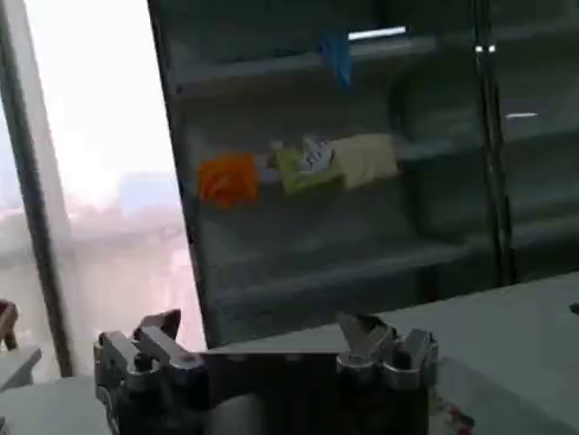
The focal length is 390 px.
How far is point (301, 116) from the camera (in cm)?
160.9
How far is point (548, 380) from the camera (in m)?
0.445
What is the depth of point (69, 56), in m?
1.699
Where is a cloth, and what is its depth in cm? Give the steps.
Position in the image: (365, 151)
Endpoints: (359, 135), (373, 179)
Size in the image = sqrt((373 - 359)^2 + (179 - 135)^2) = 46 px
Physical size ≈ 14.9 cm
Distance from the camera = focal length * physical size / size in the image = 390 * 14.9 / 46 = 126.3 cm
